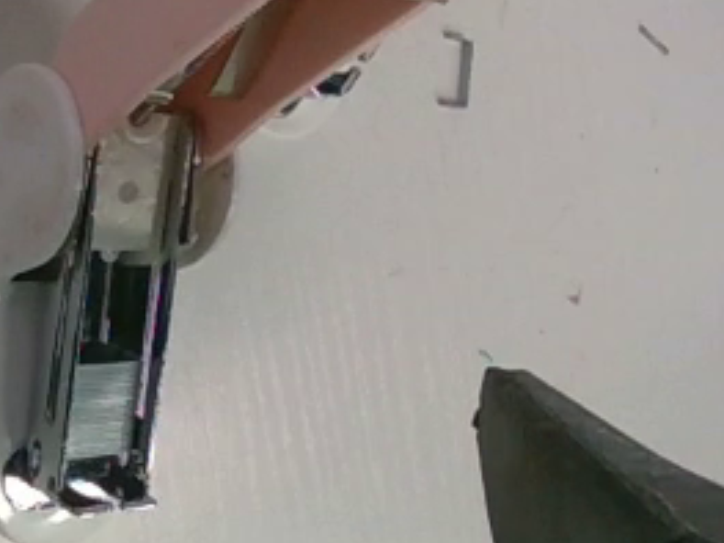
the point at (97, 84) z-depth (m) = 0.131
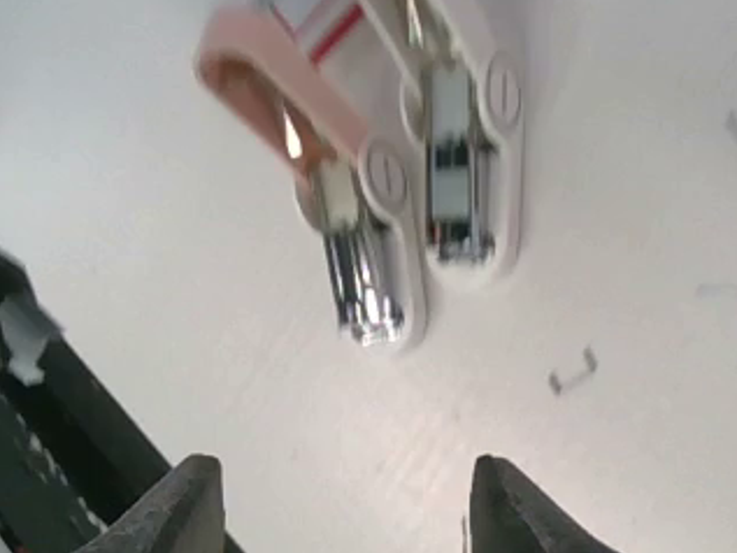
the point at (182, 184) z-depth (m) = 0.366
